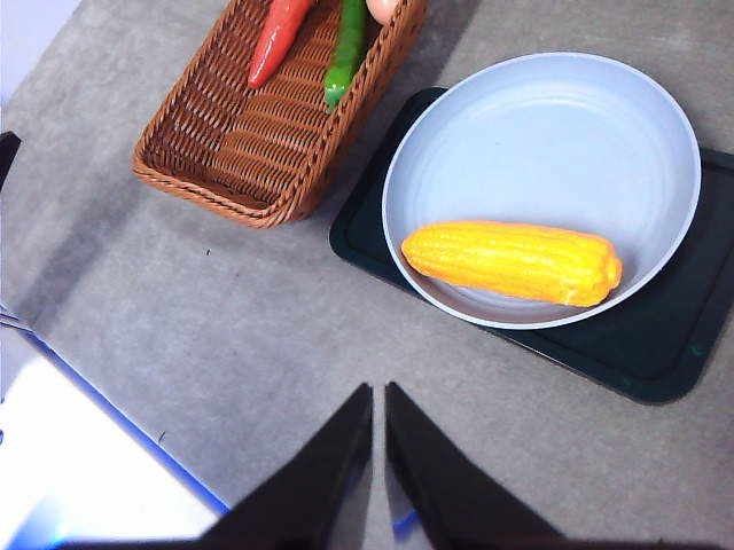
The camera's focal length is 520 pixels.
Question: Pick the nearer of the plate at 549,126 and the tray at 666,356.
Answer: the tray

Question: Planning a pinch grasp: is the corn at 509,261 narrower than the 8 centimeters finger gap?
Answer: yes

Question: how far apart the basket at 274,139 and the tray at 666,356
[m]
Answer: 0.348 meters

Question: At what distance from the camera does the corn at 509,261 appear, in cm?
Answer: 30.4 centimeters

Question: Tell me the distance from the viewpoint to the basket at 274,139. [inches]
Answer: 18.2 inches

